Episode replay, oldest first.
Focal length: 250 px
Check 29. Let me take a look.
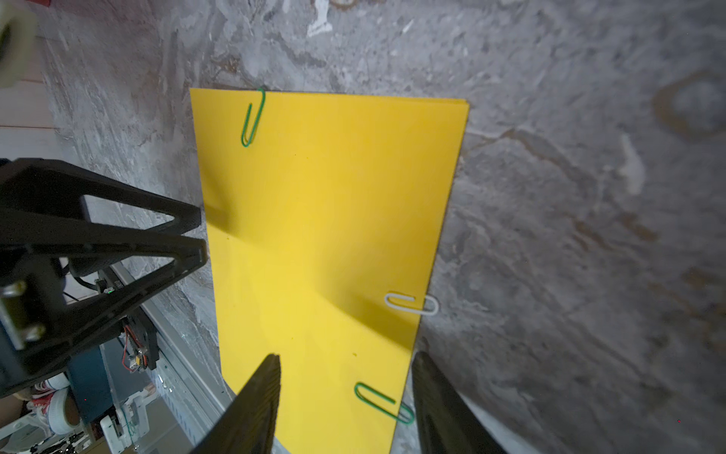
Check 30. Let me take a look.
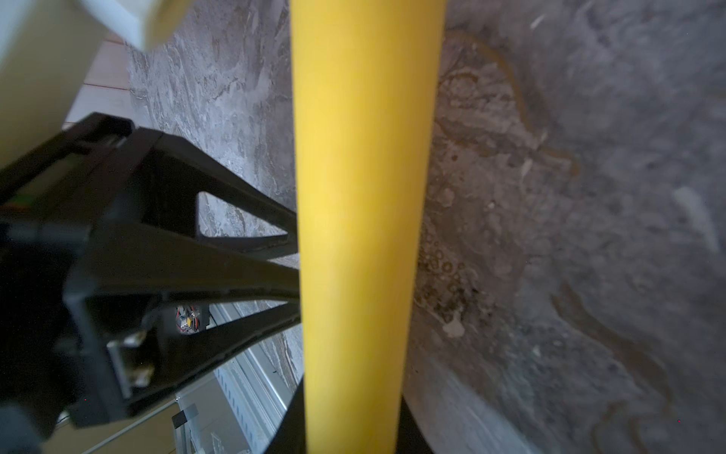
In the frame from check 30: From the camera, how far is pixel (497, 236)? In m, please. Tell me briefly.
0.080 metres.
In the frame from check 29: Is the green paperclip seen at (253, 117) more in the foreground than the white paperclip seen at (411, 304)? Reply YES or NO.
NO
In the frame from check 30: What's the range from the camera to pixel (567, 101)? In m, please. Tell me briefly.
0.063 metres, roughly.
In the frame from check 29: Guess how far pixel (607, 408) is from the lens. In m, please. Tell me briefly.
Around 0.070 metres.
